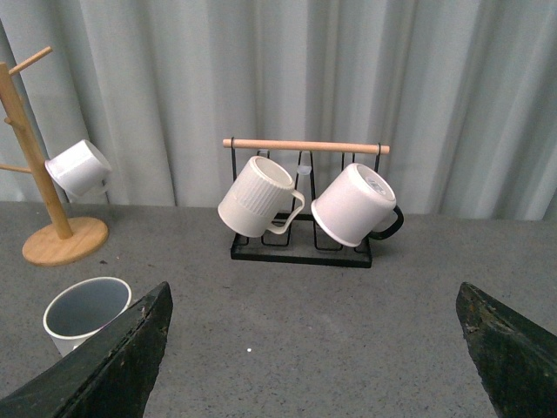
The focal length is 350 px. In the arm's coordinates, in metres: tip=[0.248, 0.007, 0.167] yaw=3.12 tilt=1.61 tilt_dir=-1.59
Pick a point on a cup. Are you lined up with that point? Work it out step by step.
Cup: at (264, 186)
Spot straight below the gripper: below the picture
Error right in the picture ≈ -0.033 m
Error up in the picture ≈ 0.355 m
Picture right, in the arm's axes = (cos(yaw), sin(yaw)) = (cos(3.12), sin(3.12)) = (-1.000, 0.022)
Picture up, in the arm's axes = (-sin(yaw), cos(yaw)) = (-0.022, -1.000)
Move = error right * picture right + error up * picture up = -0.033 * (-1.000, 0.022) + 0.355 * (-0.022, -1.000) = (0.025, -0.356) m
New position = tip + move = (0.248, 0.007) + (0.025, -0.356) = (0.273, -0.349) m
Distance to move = sqrt(0.025^2 + (-0.356)^2) = 0.357 m
Lined up (within 0.02 m)? 0.357 >= 0.02, so no
